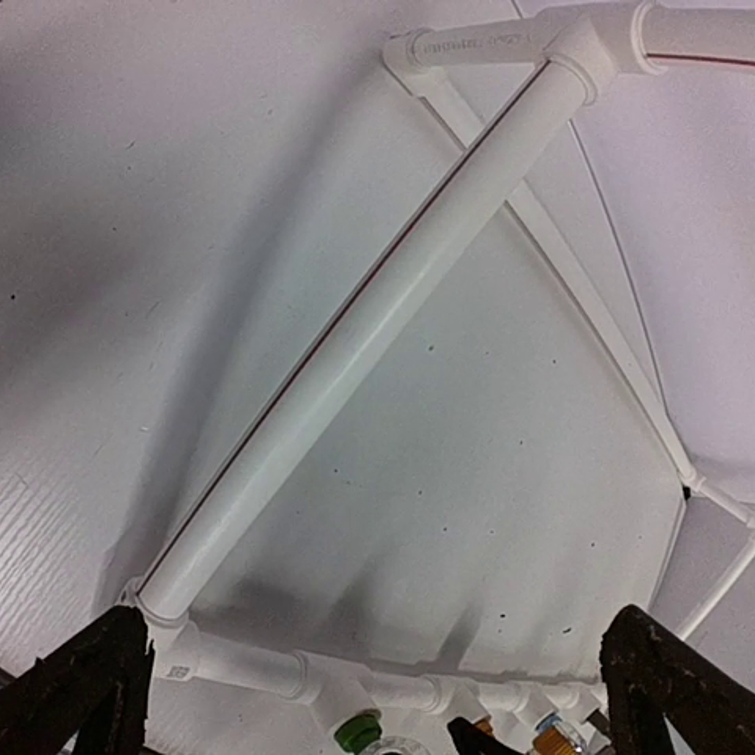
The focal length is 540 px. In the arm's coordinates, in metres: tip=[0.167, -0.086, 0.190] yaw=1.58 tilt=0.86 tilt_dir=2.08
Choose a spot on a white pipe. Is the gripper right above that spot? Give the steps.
White pipe: at (472, 192)
Spot straight below the gripper: (94, 456)
Offset right in the picture ~ 0.103 m
Offset up in the picture ~ 0.111 m
Picture right, in the arm's axes = (cos(yaw), sin(yaw)) = (cos(1.58), sin(1.58)) = (-0.009, 1.000)
Picture up, in the arm's axes = (-sin(yaw), cos(yaw)) = (-1.000, -0.009)
Move = offset right * picture right + offset up * picture up = 0.103 * (-0.009, 1.000) + 0.111 * (-1.000, -0.009) = (-0.112, 0.102) m
New position = tip + move = (0.167, -0.086) + (-0.112, 0.102) = (0.055, 0.016) m
Distance to move = sqrt((-0.112)**2 + 0.102**2) = 0.151 m
Lined up (within 0.02 m)? 0.151 >= 0.02, so no
